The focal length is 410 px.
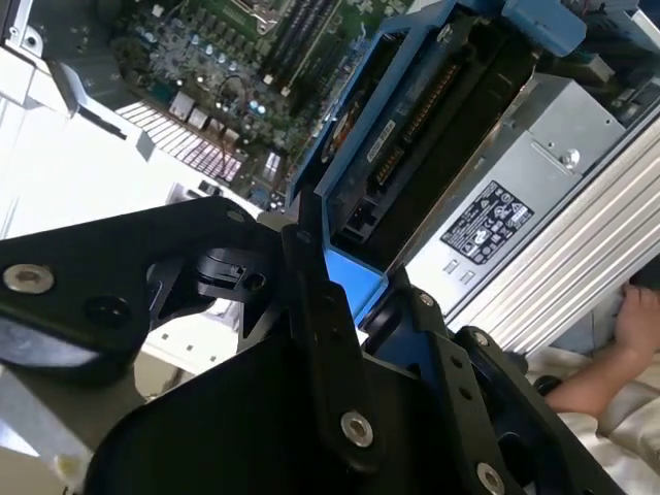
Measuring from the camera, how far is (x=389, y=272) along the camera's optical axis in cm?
13.5

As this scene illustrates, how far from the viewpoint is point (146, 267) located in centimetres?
8.0

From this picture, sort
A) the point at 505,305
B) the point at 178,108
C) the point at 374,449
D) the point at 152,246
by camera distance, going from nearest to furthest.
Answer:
1. the point at 374,449
2. the point at 152,246
3. the point at 178,108
4. the point at 505,305

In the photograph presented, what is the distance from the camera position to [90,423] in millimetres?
61

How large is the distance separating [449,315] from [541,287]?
0.270 metres

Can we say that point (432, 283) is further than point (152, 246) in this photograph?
Yes

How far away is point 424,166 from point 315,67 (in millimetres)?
330

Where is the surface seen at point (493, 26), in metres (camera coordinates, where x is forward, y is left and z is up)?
(0.113, -0.046, 0.062)

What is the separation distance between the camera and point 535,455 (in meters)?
0.089

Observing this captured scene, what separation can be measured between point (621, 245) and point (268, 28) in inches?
20.40

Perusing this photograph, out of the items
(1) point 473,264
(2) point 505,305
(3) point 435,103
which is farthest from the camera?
(2) point 505,305

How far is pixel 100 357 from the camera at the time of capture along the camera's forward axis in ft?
0.207

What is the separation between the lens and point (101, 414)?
0.205 ft

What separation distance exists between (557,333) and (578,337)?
0.245 meters

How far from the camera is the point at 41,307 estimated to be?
0.204 feet

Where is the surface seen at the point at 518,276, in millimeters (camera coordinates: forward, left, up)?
(562, -261, -42)

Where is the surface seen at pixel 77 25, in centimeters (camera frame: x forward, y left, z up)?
(33.4, 20.8, 18.3)

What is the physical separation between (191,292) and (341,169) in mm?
75

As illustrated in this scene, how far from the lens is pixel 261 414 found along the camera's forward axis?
0.225ft

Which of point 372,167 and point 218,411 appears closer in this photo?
point 218,411

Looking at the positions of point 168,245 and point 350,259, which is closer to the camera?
point 168,245

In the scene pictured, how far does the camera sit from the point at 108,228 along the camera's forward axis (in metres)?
0.083

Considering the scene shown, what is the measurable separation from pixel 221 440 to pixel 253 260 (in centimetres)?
5.1
